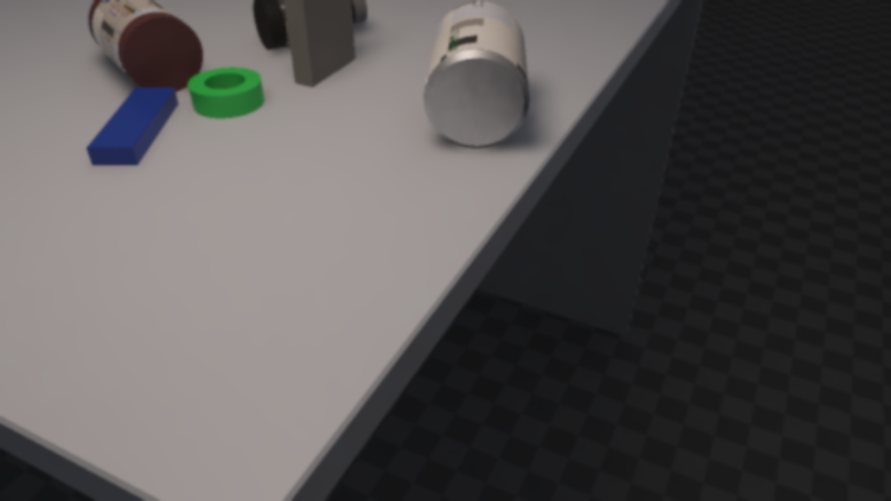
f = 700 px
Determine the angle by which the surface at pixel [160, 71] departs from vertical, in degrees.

0

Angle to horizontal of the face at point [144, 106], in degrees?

0

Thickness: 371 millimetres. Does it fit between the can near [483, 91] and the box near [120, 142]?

no

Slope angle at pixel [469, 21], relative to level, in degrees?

11

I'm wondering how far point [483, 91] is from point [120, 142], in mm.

253

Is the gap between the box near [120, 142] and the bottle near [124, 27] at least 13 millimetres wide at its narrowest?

no

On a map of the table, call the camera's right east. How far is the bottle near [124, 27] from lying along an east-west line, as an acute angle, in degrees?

53

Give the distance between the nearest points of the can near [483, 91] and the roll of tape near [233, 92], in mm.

136

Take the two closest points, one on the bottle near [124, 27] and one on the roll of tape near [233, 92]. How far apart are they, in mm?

17

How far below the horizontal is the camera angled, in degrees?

37

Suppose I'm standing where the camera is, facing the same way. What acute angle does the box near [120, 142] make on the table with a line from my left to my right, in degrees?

89

